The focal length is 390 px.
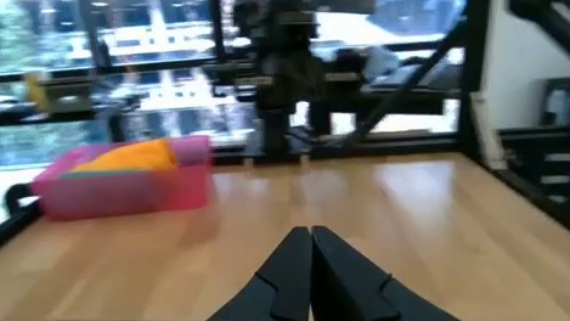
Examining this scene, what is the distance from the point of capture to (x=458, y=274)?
0.386 metres

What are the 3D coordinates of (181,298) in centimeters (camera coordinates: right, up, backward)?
(-10.1, -13.5, -37.6)

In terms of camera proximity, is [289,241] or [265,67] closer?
[289,241]

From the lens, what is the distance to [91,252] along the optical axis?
0.471 meters

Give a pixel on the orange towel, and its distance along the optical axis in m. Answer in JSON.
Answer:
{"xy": [131, 156], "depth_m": 0.602}

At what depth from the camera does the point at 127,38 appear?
3128 millimetres

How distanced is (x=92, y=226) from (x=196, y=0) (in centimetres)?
288.3

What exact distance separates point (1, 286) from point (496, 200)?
2.021ft

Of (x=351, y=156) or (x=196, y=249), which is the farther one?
(x=351, y=156)

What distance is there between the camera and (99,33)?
3.121 metres

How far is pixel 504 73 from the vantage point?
3043 millimetres

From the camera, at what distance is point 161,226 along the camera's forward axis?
530 millimetres

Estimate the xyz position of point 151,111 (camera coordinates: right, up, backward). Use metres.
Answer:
(-1.107, 0.404, -3.242)

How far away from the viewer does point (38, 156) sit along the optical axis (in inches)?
126.98

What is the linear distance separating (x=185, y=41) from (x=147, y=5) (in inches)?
15.09

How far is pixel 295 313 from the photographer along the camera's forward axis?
2.35 inches

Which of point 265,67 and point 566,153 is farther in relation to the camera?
point 566,153

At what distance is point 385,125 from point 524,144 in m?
0.310
